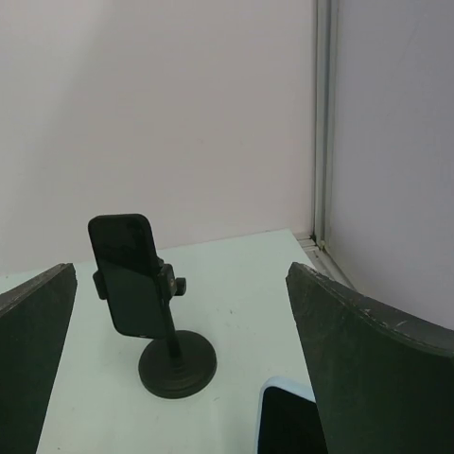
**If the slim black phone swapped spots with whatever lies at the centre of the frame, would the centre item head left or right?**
left

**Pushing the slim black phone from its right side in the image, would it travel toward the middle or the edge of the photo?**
the edge

